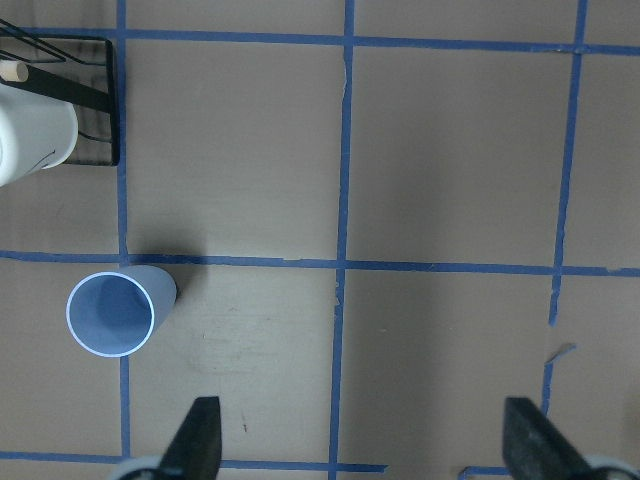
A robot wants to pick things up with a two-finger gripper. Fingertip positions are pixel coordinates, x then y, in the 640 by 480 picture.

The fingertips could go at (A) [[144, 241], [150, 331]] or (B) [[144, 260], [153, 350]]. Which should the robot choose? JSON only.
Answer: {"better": "B", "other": "finger_hits_object"}

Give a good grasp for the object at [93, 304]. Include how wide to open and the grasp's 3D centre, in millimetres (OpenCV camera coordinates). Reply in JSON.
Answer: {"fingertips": [[97, 266], [148, 347]], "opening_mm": 90, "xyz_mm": [-190, 62, 443]}

